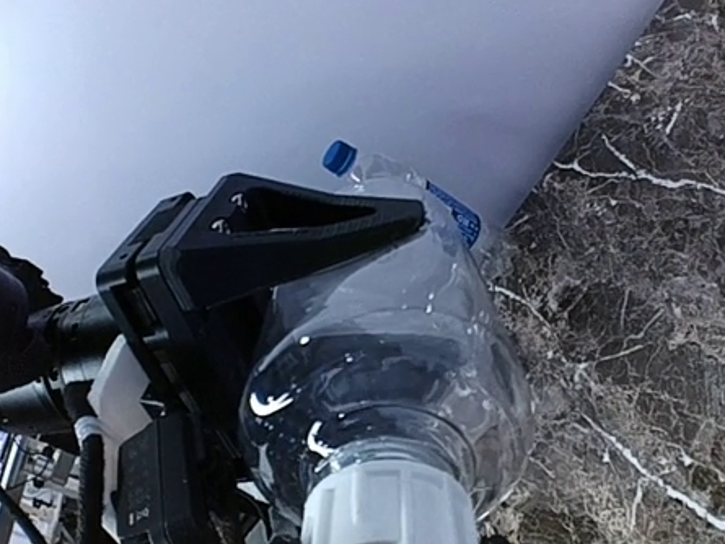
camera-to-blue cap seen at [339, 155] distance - 50.7 cm
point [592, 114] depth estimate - 58.9 cm
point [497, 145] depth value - 64.2 cm
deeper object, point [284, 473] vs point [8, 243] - Point [8, 243]
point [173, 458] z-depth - 12.9 cm
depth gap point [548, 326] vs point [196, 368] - 34.0 cm
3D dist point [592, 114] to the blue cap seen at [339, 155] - 30.5 cm
